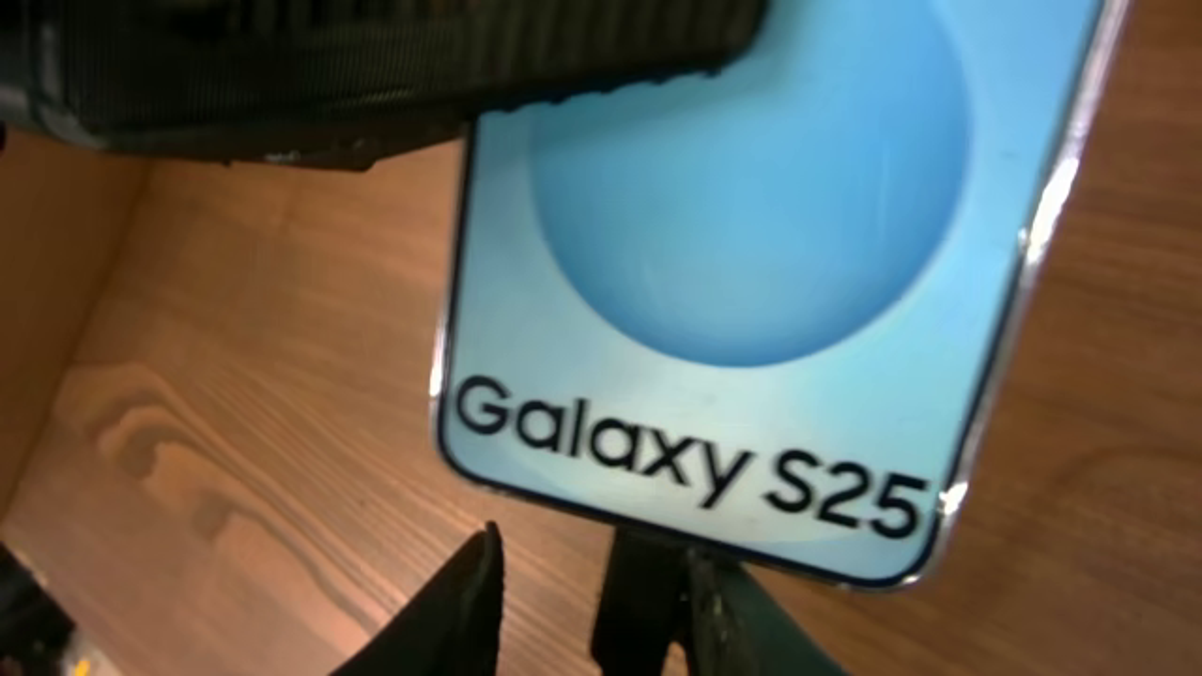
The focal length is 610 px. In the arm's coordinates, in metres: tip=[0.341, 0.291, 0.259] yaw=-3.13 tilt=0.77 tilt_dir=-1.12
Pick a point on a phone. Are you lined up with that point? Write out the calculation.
Phone: at (757, 233)
Spot straight below the gripper: (605, 557)
Gap right in the picture ≈ 0.030 m
Gap up in the picture ≈ 0.042 m
Picture right, in the arm's axes = (cos(yaw), sin(yaw)) = (cos(-3.13), sin(-3.13)) = (-1.000, -0.012)
Picture up, in the arm's axes = (-sin(yaw), cos(yaw)) = (0.012, -1.000)
Move = gap right × picture right + gap up × picture up = 0.030 × (-1.000, -0.012) + 0.042 × (0.012, -1.000) = (-0.029, -0.042) m
Goal = tip + move = (0.341, 0.291) + (-0.029, -0.042) = (0.312, 0.249) m
Distance to move = √((-0.029)² + (-0.042)²) = 0.051 m
Lined up (within 0.02 m)? 0.051 ≥ 0.02, so no
